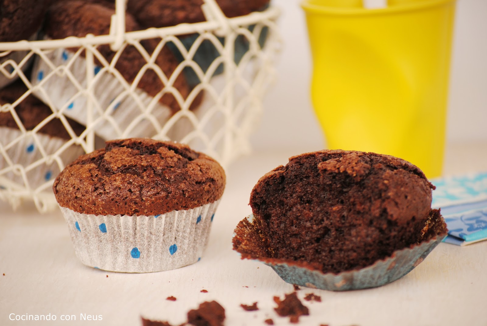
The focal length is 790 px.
<question>Estimate the camera's range to the muffin in paper liner at (x=331, y=282). Answer in centimeters. Just the number.</question>
<answer>29.3</answer>
<question>distance the chocolate crumb on table at (x=291, y=307) and the muffin in paper liner at (x=331, y=282)
Answer in centimeters. Just the number.</question>
<answer>2.0</answer>
<question>Which is nearer to us in this shot, the point at (x=383, y=49) or the chocolate crumb on table at (x=291, y=307)?</question>
<answer>chocolate crumb on table at (x=291, y=307)</answer>
<question>Tell me how far into the scene the chocolate muffin at (x=340, y=211) sits, measured from the camera. Answer in centimeters. Just the number.</question>
<answer>29.9</answer>
<question>Report the depth value at the point at (x=422, y=112). Answer in centimeters. Just the number.</question>
<answer>43.3</answer>
